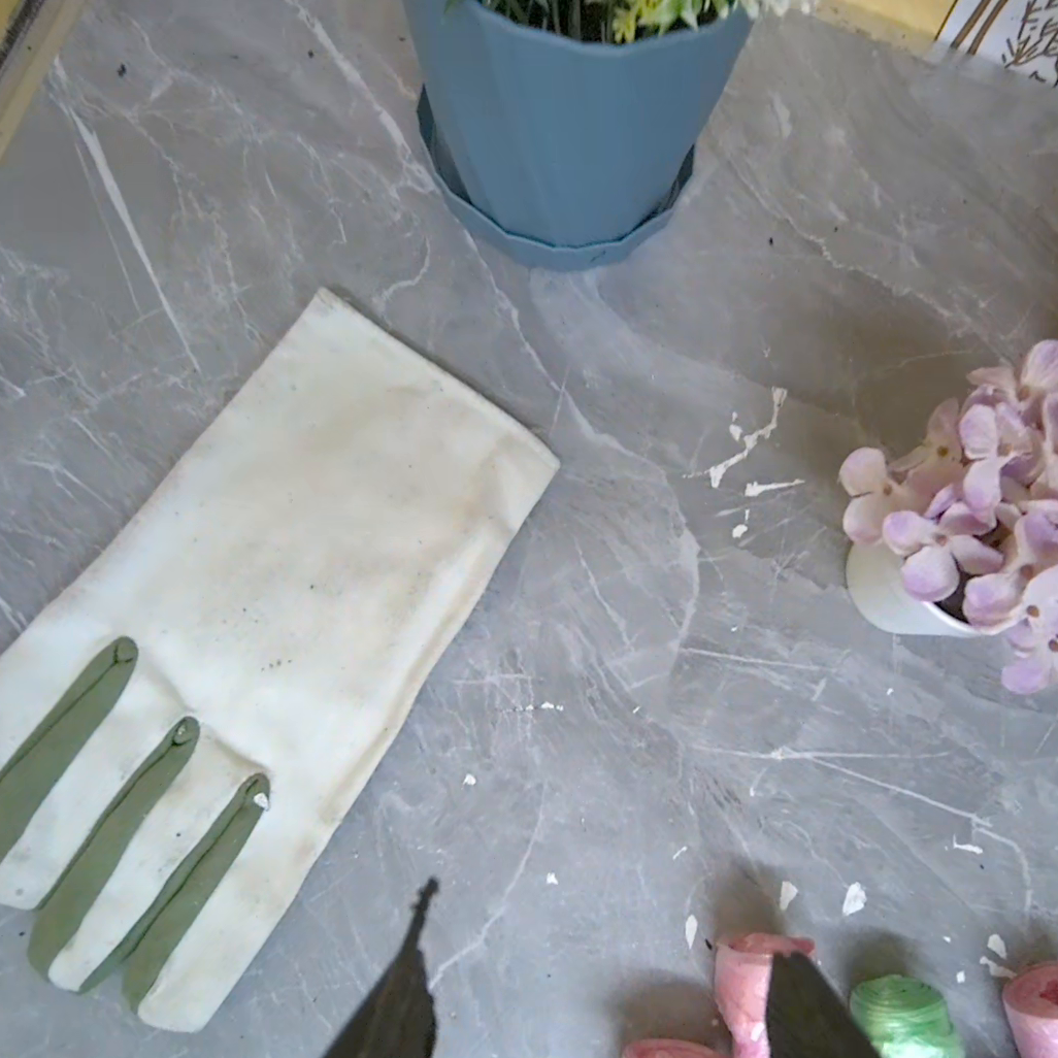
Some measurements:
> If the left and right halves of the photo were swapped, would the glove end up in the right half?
yes
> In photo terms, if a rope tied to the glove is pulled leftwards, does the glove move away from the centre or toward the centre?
away from the centre
